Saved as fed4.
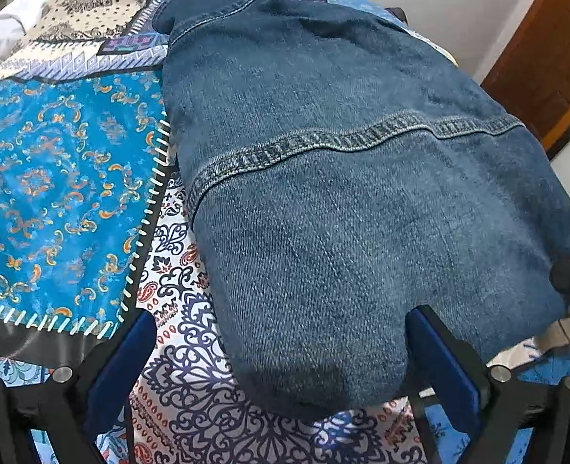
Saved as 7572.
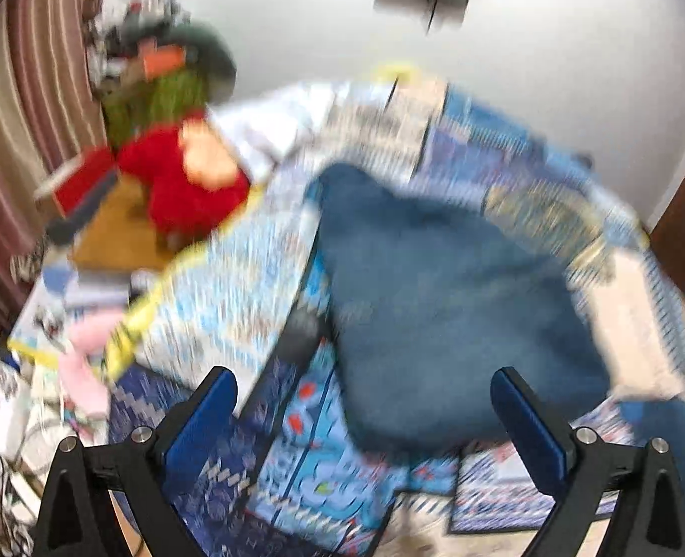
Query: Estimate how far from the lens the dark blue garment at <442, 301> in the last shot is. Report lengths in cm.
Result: 25.8 cm
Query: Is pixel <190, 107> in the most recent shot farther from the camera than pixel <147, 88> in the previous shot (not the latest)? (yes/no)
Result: yes
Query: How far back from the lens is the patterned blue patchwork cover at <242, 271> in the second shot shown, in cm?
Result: 29.9 cm
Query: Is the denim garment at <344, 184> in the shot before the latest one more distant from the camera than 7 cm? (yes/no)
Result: yes
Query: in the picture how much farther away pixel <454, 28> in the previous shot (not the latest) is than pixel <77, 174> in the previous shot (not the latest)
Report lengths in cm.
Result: 115.8 cm
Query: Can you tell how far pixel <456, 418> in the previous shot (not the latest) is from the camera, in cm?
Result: 6.3 cm
